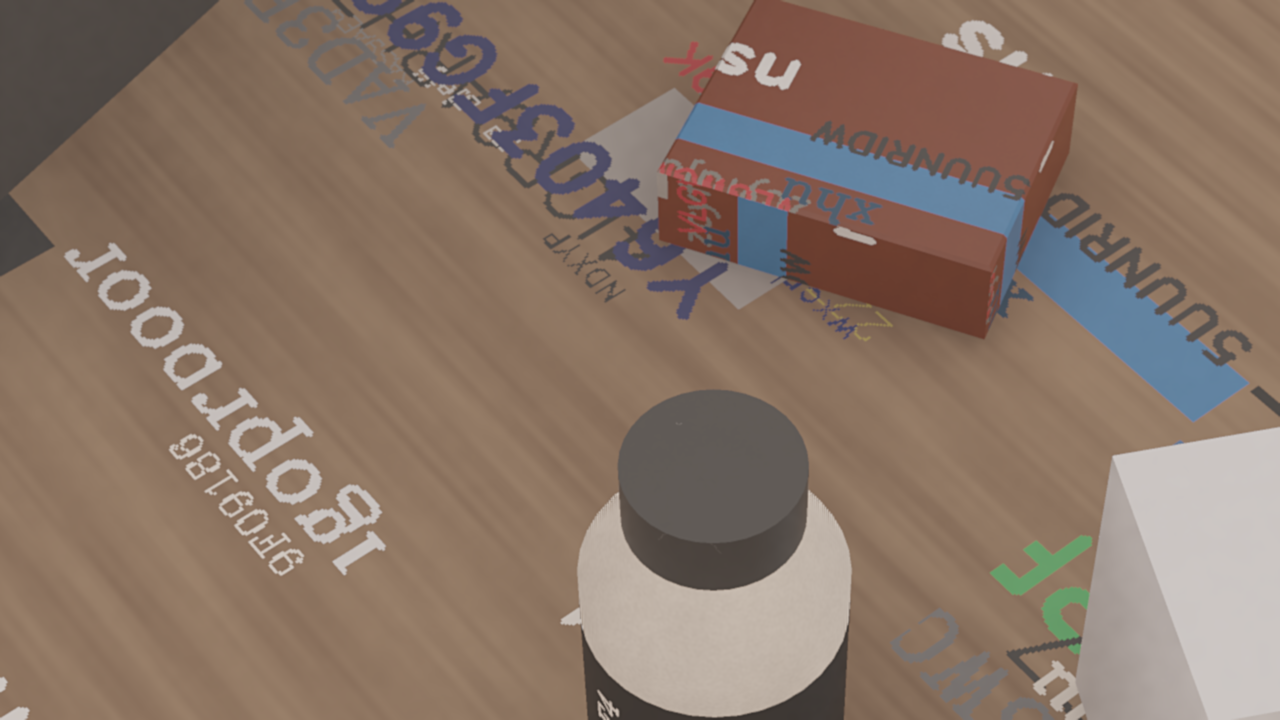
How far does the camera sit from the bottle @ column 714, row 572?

46.3 cm

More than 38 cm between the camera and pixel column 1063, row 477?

yes

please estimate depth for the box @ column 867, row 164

60.1 cm

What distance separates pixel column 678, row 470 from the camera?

46.6 cm

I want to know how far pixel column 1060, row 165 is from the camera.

62.5 cm

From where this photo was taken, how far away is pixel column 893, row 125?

60.8 cm

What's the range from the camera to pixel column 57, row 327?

60.9 cm

